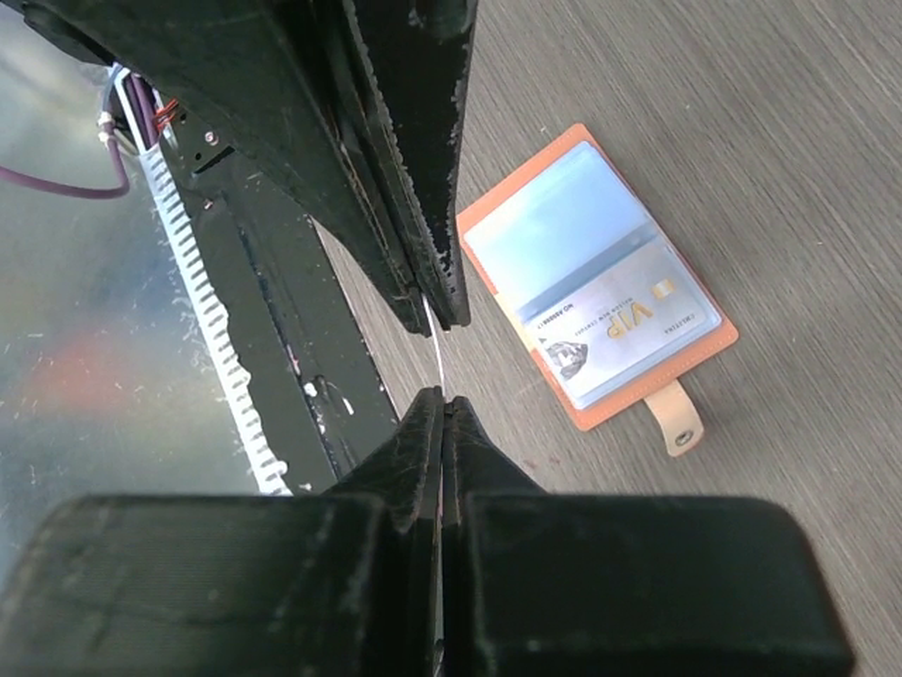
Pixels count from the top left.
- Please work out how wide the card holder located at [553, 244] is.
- About 4.1 inches.
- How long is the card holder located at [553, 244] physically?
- About 7.5 inches.
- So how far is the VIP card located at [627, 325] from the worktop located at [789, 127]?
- About 5.4 inches.
